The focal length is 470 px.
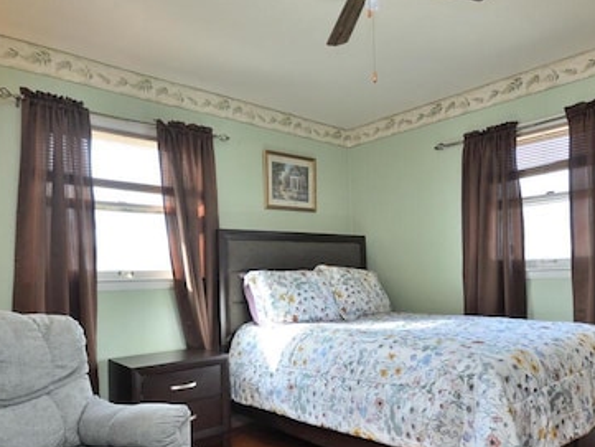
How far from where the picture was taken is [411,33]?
2.81m

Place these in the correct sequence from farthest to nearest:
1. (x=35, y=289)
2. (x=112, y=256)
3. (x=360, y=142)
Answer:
1. (x=360, y=142)
2. (x=112, y=256)
3. (x=35, y=289)

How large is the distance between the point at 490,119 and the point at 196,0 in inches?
88.6

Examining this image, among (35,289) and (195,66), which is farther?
(195,66)

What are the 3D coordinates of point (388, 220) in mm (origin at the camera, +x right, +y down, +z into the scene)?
(803, -16, 4200)

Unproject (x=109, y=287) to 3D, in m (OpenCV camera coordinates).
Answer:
(-1.20, 0.42, 2.99)

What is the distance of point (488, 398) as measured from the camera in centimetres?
171

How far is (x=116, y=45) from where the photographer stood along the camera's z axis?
288 cm

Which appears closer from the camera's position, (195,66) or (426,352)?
(426,352)

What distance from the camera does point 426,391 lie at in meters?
1.94

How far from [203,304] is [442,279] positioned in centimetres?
188

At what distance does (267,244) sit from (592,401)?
2.34 meters

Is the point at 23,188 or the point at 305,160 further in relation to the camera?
the point at 305,160

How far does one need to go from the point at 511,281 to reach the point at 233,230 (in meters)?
2.02

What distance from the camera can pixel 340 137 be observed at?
4.55 metres

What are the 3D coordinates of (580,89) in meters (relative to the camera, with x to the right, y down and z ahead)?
(1.83, -0.85, 3.14)

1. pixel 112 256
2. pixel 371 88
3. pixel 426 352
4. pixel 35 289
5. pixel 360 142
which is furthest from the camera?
pixel 360 142

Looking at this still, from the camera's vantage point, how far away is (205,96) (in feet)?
11.9

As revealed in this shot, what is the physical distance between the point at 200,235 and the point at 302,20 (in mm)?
1537

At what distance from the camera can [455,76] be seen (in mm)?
3435

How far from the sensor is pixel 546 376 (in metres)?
1.91

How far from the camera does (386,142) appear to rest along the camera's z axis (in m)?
4.28

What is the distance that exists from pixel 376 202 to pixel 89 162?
243 cm
